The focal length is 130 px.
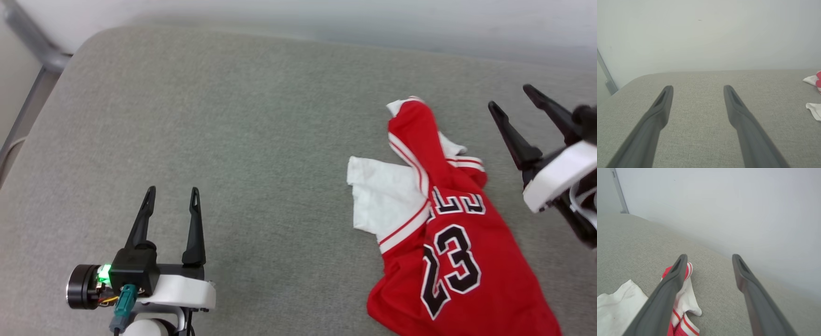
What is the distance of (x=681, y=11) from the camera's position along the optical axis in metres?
0.545

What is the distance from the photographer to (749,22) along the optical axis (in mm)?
542

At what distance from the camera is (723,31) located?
1.874ft

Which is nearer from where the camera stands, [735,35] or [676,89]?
[676,89]

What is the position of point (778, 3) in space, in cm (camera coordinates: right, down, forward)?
(27.6, -31.9, 49.7)

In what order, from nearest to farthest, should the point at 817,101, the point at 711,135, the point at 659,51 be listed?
the point at 711,135 < the point at 817,101 < the point at 659,51

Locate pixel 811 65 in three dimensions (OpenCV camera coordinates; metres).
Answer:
(0.489, -0.087, 0.610)

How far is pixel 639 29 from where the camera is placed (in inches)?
23.80

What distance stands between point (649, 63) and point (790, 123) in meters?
0.698

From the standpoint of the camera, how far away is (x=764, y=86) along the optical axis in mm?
342

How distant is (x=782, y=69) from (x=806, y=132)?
0.490 m

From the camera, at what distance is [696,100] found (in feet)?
1.032

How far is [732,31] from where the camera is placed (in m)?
0.569

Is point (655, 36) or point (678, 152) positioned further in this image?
point (655, 36)

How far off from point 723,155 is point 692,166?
0.050 metres

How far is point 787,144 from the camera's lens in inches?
8.11

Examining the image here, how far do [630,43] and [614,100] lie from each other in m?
0.406

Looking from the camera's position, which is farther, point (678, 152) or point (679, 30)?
point (679, 30)

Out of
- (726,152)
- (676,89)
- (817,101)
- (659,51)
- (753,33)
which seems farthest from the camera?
(659,51)

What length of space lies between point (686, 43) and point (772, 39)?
1.298 feet

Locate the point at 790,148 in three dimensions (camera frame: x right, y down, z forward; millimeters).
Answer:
(127, 100, 201)

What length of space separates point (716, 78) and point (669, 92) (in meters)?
0.325

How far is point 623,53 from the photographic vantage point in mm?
683
